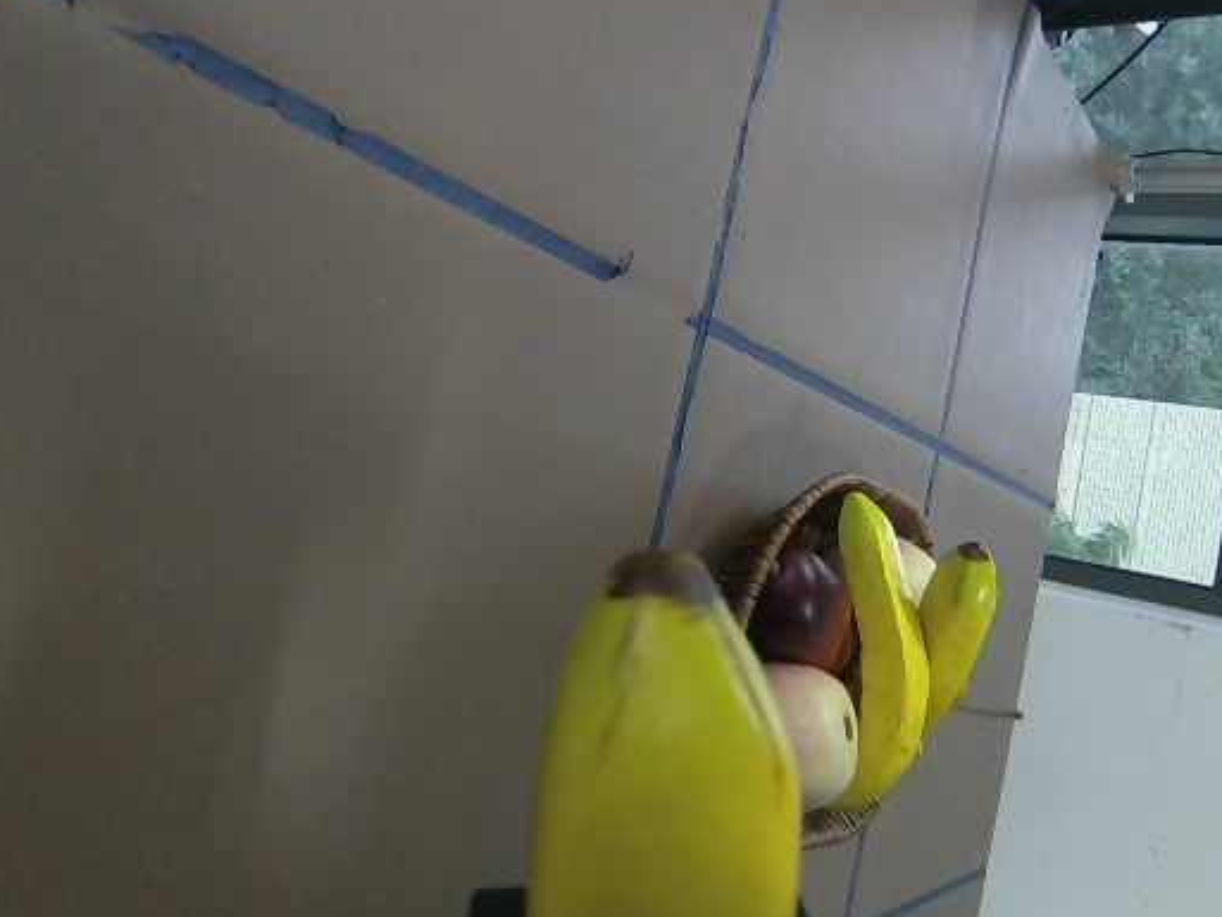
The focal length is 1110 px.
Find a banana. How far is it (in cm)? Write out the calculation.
Location: (665, 782)
Endpoints: (546, 739), (787, 739)
Apparent size = 787 - 546 = 241 px
Actual size: about 5.1 cm
Distance = focal length * actual size / apparent size = 1110 * 5.1 / 241 = 23.5 cm
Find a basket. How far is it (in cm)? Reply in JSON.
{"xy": [761, 544], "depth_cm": 60.6}
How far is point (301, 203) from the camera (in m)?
0.38
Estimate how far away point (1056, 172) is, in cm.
109.0
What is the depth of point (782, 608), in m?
0.60
